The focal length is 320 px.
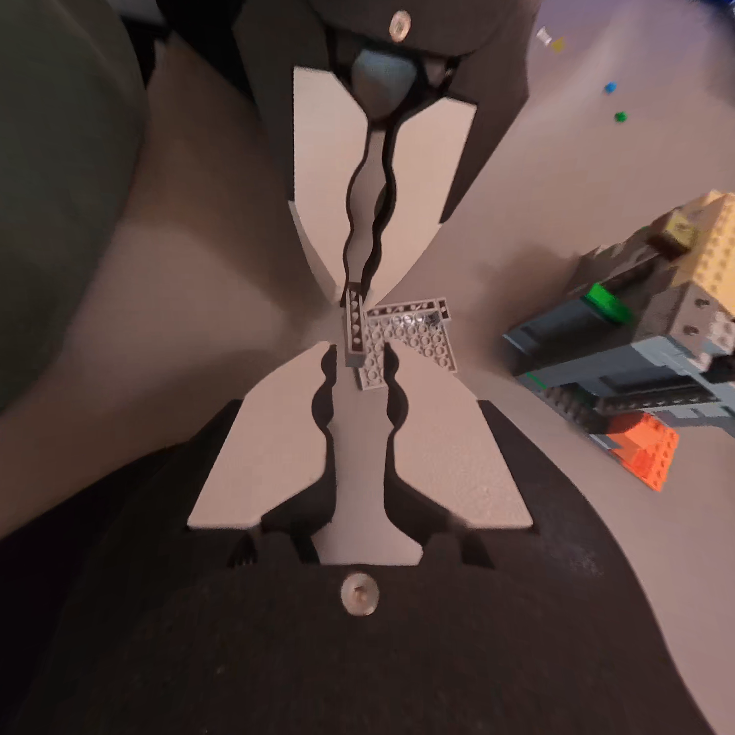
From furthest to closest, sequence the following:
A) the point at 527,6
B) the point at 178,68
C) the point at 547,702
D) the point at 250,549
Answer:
the point at 178,68 > the point at 527,6 > the point at 250,549 > the point at 547,702

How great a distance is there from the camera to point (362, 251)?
0.718 ft

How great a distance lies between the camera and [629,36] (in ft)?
1.144

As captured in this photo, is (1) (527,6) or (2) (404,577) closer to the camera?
(2) (404,577)

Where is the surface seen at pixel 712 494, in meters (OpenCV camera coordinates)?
(0.251, 0.093, 0.244)

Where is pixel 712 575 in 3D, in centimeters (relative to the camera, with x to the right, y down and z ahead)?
(23.5, 14.3, 22.9)

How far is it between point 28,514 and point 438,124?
0.243m

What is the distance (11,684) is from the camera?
11.9cm

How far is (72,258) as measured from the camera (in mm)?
148

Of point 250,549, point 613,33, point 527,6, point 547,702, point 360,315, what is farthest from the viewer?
point 613,33

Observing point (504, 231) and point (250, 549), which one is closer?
point (250, 549)

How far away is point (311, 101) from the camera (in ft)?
0.361

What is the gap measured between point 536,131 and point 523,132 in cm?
1.4

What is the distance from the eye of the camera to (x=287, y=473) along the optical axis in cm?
7.2

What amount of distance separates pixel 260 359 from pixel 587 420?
22.0 centimetres

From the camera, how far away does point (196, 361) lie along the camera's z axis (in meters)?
0.179

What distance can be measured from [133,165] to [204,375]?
0.131m

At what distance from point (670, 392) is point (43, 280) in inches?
12.67

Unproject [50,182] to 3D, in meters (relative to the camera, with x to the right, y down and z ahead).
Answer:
(-0.138, -0.080, 0.136)

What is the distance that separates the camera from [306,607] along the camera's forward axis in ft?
0.157

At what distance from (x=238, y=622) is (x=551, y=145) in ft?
1.232

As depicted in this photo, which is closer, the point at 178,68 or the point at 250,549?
the point at 250,549

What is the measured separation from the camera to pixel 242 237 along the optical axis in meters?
0.200
